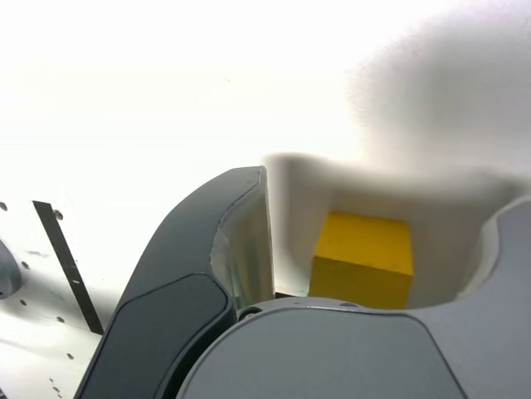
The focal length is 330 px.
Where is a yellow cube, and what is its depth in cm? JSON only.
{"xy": [362, 266], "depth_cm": 13.0}
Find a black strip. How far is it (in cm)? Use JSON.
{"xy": [43, 208], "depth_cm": 25.5}
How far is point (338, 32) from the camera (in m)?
0.131
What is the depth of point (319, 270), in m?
0.137
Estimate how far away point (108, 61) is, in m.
0.174
